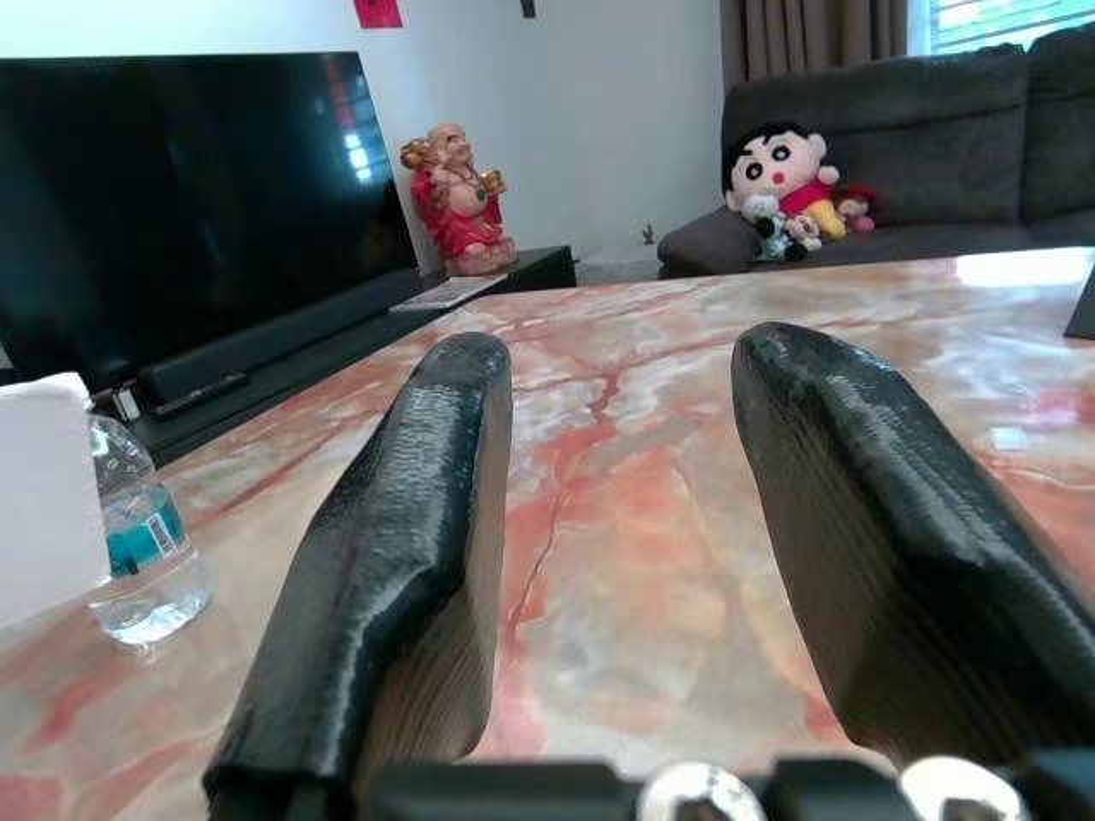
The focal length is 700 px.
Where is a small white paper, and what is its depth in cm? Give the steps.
Pixel: (55, 560)
Edges: (54, 377), (54, 604)
Apparent span = 604 - 377 = 227 px
True span: about 7.8 cm
Distance from the camera = focal length * true span / apparent span = 700 * 7.8 / 227 = 24.1 cm
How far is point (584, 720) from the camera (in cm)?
24.3
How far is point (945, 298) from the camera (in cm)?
55.4
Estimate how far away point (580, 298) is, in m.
0.819
